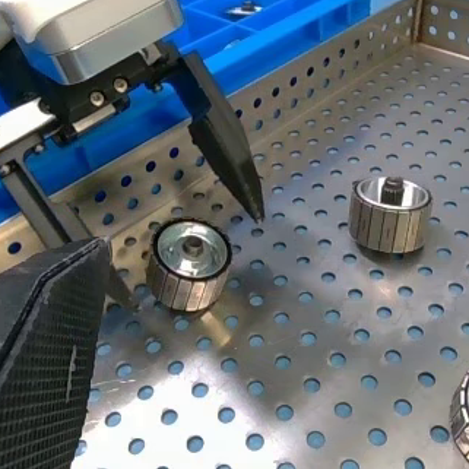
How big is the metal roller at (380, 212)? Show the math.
Actual size ≈ 3.4 cm
Edge pixels: (349, 207), (427, 220)
Apparent size = √((427 - 349)² + (220 - 207)²) = 79 px
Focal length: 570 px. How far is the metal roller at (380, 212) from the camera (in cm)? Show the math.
Depth = focal length · actual size / apparent size = 570 · 3.4 / 79 = 24.5 cm
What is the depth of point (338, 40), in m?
0.35
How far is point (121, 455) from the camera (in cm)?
20.2
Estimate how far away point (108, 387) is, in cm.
22.3
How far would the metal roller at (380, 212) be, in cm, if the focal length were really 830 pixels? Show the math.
Depth = focal length · actual size / apparent size = 830 · 3.4 / 79 = 35.7 cm
